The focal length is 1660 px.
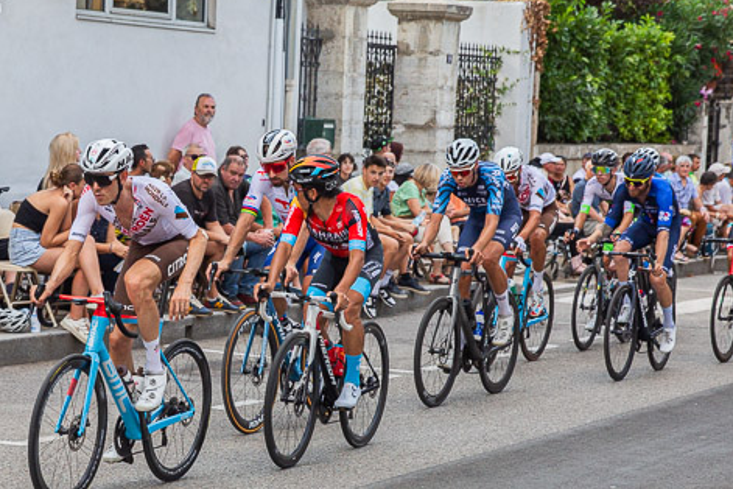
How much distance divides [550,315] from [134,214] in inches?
268

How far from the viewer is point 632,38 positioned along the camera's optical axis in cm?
3185

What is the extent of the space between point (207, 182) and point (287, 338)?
5.62 m

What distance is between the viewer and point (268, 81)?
2222 cm

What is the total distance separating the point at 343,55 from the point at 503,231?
1090 centimetres

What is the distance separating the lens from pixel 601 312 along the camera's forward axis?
14923mm

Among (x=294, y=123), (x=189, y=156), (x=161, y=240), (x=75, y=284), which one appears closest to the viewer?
(x=161, y=240)

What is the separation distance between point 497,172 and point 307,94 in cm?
1038

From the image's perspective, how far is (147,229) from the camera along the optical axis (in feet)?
30.7

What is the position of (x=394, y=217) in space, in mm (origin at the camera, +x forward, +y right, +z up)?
(19689, 321, 316)

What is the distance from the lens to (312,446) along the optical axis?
1075 cm

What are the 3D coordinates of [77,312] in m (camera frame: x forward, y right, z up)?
(12.81, -2.25, -0.52)

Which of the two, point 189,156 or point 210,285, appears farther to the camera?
point 189,156

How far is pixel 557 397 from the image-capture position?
43.3 ft

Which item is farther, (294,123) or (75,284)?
(294,123)

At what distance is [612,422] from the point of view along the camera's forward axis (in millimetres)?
12099

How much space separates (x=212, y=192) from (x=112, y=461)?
647 centimetres

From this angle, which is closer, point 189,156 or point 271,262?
point 271,262

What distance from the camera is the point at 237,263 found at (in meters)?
17.4

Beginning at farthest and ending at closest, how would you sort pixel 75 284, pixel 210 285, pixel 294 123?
pixel 294 123
pixel 75 284
pixel 210 285

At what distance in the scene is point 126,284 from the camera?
29.9ft

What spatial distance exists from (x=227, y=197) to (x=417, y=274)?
564cm

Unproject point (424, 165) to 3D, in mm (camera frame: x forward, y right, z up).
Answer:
(22736, 764, 1055)
